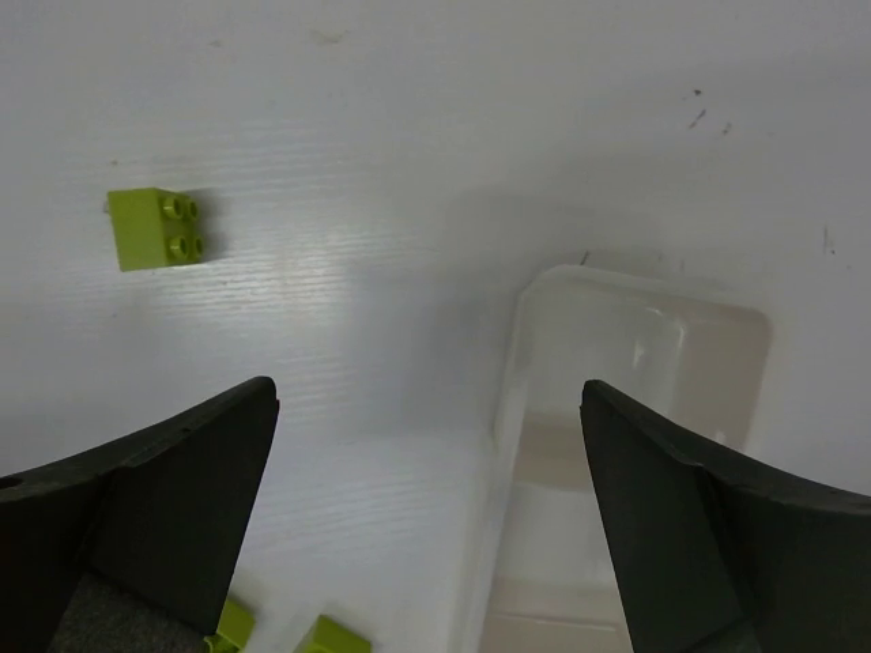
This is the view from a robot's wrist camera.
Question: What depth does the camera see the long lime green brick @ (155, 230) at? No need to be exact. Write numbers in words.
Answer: Twenty-one centimetres.

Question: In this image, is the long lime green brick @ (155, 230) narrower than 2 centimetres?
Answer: No.

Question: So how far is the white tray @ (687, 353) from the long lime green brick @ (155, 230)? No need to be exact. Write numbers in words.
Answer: Twenty-four centimetres.

